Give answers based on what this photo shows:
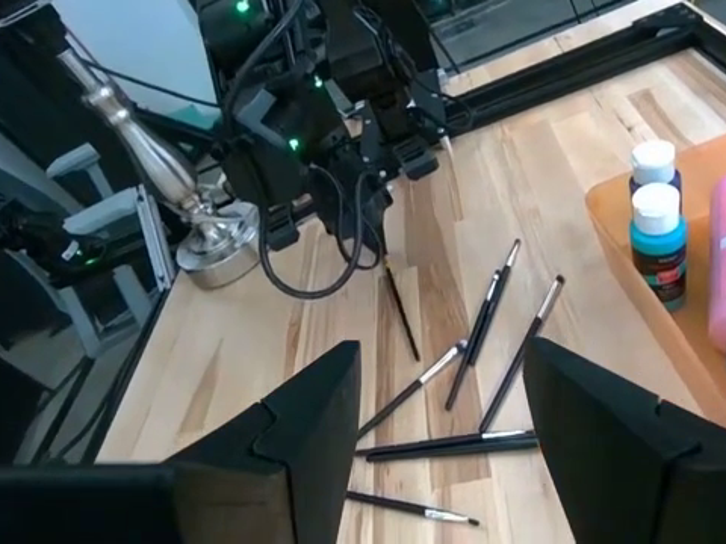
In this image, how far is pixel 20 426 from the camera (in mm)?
2080

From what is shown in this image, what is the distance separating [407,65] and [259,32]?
10.34 inches

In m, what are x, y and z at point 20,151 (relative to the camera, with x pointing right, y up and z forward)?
(-1.645, 0.580, 2.490)

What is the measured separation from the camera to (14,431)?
205.0 centimetres

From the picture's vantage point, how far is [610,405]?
69 millimetres

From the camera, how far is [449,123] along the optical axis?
638 millimetres

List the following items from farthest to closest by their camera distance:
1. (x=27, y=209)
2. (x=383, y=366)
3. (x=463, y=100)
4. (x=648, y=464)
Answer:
(x=27, y=209)
(x=463, y=100)
(x=383, y=366)
(x=648, y=464)

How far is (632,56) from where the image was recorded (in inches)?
22.00

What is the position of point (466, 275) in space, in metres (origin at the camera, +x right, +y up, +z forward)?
(0.099, -0.004, 0.460)

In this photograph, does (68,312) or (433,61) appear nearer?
(433,61)

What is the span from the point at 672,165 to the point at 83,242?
0.875 m

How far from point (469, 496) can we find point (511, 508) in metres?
0.030

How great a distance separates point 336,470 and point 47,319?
3.140 metres

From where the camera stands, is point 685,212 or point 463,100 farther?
point 463,100

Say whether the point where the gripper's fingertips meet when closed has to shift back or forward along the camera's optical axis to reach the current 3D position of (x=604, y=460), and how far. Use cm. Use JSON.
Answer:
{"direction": "back", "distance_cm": 3.8}

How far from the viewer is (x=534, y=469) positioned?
0.313m

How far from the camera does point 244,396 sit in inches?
19.12

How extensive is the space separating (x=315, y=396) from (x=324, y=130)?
0.367 meters

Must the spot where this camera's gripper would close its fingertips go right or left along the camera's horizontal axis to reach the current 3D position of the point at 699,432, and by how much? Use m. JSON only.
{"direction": "right", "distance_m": 0.024}

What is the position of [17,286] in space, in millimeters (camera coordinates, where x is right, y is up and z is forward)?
(-1741, -73, 2616)

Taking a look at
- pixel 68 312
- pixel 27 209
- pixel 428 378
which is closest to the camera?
pixel 428 378

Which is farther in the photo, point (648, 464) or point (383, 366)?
point (383, 366)

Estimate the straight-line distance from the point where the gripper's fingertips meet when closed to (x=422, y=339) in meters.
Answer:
0.328

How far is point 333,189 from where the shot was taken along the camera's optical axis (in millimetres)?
428

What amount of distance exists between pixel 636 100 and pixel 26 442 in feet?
7.942

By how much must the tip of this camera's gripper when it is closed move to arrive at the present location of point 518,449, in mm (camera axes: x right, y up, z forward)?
(86, -103, 217)

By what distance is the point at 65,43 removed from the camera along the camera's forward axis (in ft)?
1.625
